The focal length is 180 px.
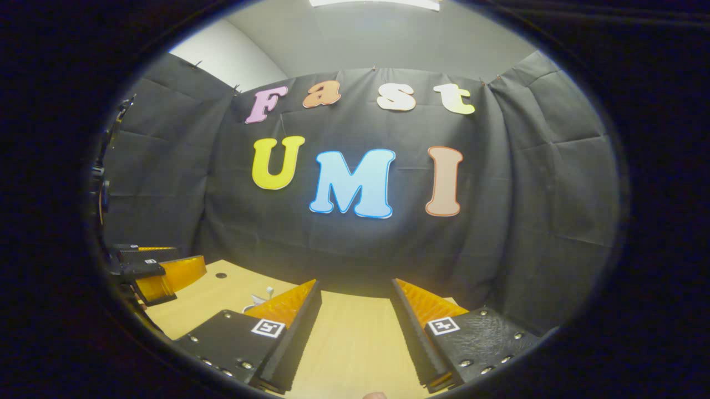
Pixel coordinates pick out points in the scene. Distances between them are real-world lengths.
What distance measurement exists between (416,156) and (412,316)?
686 millimetres

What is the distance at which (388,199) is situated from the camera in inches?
26.96

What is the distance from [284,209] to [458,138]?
85.0 centimetres

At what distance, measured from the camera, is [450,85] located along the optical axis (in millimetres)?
601

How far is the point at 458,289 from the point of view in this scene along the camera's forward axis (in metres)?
0.641

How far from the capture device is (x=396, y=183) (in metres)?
0.678

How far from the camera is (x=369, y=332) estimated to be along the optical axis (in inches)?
14.92

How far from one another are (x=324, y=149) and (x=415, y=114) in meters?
0.435

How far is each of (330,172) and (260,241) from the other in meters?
0.516

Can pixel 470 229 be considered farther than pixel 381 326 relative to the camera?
Yes

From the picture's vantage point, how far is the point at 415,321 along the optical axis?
70 mm

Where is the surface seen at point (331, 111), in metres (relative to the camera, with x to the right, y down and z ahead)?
(-0.113, -0.488, 0.709)

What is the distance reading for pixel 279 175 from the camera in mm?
753

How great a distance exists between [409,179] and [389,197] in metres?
0.115

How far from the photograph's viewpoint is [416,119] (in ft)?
2.138

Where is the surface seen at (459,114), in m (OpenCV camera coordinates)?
(0.470, -0.465, 0.616)

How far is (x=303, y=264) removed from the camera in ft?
2.419

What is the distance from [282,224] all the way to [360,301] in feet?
1.634

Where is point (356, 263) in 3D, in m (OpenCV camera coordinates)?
(0.000, 0.282, 0.708)

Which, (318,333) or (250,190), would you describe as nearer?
(318,333)
